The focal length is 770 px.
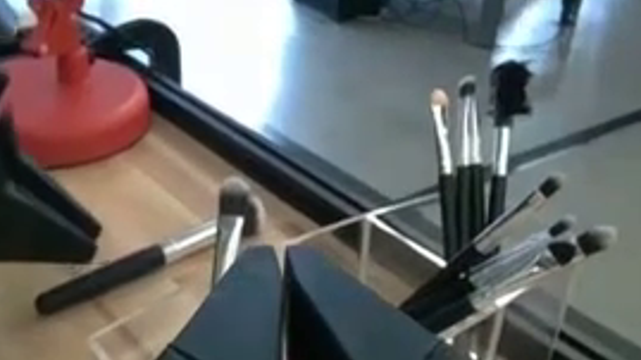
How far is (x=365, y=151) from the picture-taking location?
2416 millimetres

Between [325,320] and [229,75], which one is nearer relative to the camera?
[325,320]

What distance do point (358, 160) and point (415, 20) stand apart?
4.656ft

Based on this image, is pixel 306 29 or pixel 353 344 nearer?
pixel 353 344

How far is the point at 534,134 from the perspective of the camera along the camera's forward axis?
260.1 centimetres

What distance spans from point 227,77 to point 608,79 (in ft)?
4.723

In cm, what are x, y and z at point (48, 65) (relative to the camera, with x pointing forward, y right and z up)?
(56.6, -20.6, 8.7)

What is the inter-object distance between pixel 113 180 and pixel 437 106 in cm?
23.2

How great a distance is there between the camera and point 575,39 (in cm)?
349.1

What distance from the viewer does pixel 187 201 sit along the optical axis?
46.4 cm

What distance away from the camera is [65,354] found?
0.341 metres

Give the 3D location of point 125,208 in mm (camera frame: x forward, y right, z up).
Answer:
(450, -116, -17)

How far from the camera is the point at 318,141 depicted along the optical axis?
244.2cm

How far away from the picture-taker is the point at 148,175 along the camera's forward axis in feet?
1.597

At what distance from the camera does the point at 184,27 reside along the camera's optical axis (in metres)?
3.340

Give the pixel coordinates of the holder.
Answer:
(496,334)

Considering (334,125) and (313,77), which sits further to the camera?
(313,77)

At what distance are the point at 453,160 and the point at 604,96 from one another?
9.117ft
